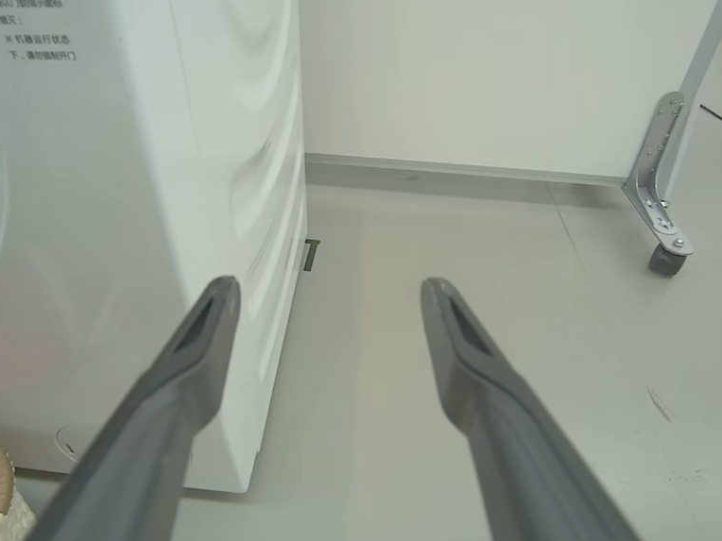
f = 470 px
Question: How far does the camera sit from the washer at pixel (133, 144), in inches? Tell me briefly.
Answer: Maybe 8.0 in.

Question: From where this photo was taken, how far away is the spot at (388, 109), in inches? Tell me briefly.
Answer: About 30.6 in from the camera.

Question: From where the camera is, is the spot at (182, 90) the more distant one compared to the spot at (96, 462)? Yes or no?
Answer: Yes.

